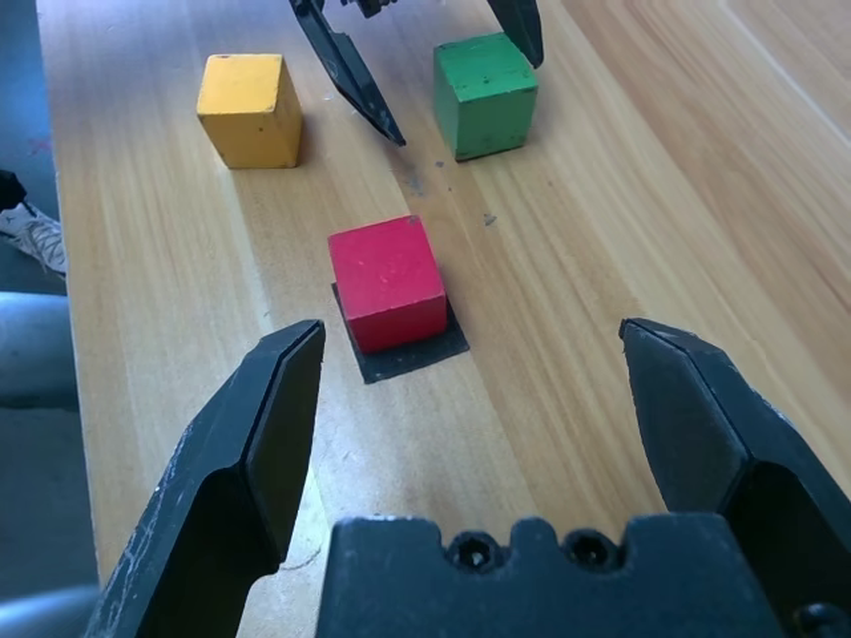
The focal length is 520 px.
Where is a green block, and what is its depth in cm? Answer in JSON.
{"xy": [486, 85], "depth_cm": 25.2}
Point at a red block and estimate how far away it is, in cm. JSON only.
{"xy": [391, 291], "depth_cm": 21.5}
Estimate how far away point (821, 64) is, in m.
0.299
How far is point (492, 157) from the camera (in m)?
0.283
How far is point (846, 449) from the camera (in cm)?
21.4
